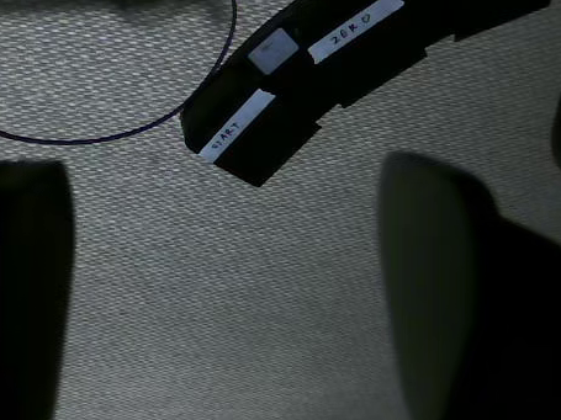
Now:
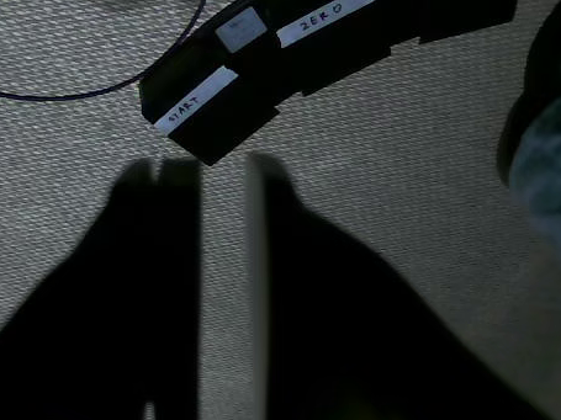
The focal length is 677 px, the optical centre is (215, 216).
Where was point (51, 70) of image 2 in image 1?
[94, 113]
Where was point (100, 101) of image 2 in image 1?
[144, 137]
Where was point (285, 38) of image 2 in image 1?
[317, 54]
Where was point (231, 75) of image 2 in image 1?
[268, 97]
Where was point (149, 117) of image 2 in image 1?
[193, 147]
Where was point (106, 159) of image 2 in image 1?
[157, 192]
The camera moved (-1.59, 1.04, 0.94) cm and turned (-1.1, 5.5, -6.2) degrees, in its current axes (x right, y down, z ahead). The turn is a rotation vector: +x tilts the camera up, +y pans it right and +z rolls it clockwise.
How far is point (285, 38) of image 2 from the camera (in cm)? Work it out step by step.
Match in image 1: (317, 54)
Lens distortion: small
With the camera's turn undone = (317, 54) rotated by (1.1, -5.5, 6.2) degrees = (269, 50)
Parallax in x = 269 − 285 = -16 px
Pixels from centre = 269 − 215 = 54 px
Depth = (focal length × move right − pixels from centre × move ahead) / parallax = (677 × (-1.59) − 54 × 0.94) / (-16) = (-1076.43 − 50.76) / (-16) = -1127.19 / (-16) = 70.4 cm
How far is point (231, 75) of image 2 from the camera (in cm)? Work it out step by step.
Match in image 1: (268, 97)
Lens distortion: small
With the camera's turn undone = (268, 97) rotated by (1.1, -5.5, 6.2) degrees = (216, 87)
Parallax in x = 216 − 231 = -15 px
Pixels from centre = 216 − 215 = 1 px
Depth = (focal length × move right − pixels from centre × move ahead) / parallax = (677 × (-1.59) − 1 × 0.94) / (-15) = (-1076.43 − 0.94) / (-15) = -1077.37 / (-15) = 71.8 cm
